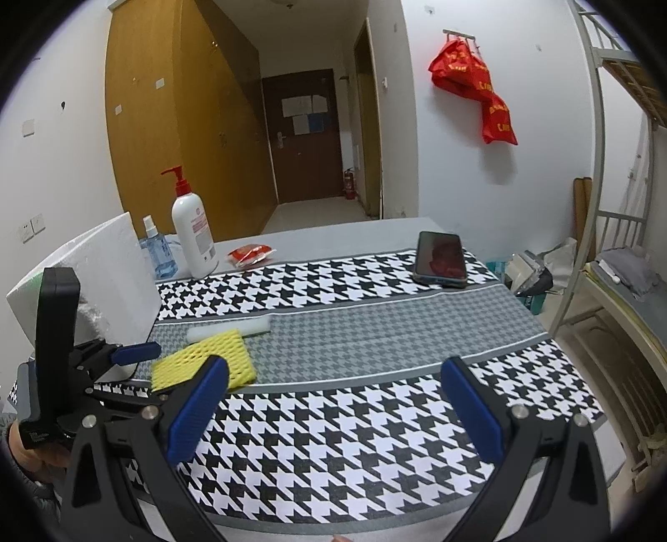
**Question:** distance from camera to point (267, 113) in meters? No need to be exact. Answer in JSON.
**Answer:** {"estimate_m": 3.0}

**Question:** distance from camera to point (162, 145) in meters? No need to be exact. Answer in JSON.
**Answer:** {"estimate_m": 1.1}

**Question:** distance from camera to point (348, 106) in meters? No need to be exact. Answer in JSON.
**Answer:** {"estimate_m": 3.0}

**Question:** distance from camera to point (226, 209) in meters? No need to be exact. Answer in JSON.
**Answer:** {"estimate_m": 1.8}

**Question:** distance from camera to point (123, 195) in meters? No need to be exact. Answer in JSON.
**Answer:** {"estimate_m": 1.2}

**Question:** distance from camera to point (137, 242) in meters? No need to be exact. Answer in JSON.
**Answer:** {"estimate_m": 0.3}

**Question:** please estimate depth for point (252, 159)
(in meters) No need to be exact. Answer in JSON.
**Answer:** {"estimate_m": 2.5}

